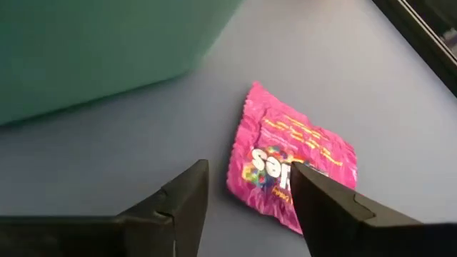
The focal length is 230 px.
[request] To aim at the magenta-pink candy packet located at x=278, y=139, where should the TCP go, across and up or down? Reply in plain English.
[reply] Centering the claw on the magenta-pink candy packet means moving it 1.6 cm right and 0.5 cm up.
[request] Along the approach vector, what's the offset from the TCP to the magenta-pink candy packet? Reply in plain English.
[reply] Along the gripper's pointing direction, the magenta-pink candy packet lies ahead of the fingertips by 2.3 cm.
